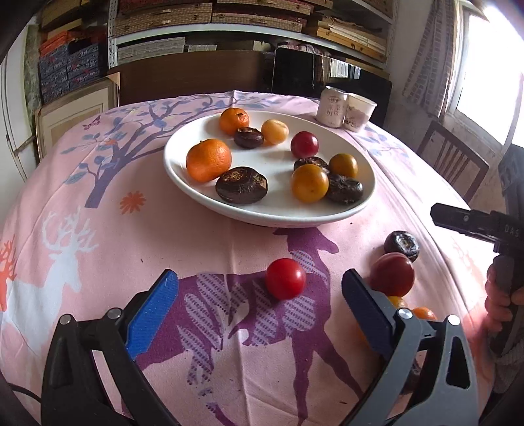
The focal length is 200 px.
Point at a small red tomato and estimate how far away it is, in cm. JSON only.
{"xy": [285, 279], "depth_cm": 12.5}
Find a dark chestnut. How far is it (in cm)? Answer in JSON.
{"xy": [401, 244], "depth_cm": 16.0}
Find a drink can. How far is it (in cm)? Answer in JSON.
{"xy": [333, 106], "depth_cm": 37.2}
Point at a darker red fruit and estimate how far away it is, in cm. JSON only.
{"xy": [392, 274], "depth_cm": 12.4}
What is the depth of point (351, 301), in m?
0.092
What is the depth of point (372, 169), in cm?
21.9
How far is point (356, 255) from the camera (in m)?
0.172
